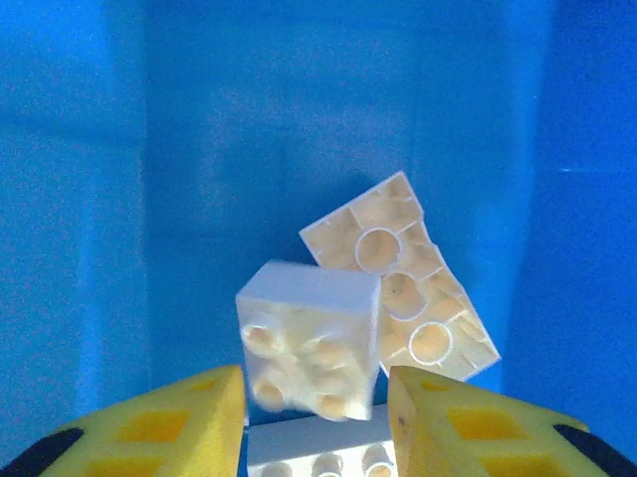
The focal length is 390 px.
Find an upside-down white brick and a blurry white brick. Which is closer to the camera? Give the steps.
Upside-down white brick: pixel (398, 278), depth ≈ 10.7 cm
Blurry white brick: pixel (309, 343), depth ≈ 8.5 cm
Comparison: 8.5 < 10.7
Closer: blurry white brick
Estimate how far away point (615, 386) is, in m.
0.101
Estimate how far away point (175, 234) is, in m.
0.120
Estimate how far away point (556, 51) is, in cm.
12.1
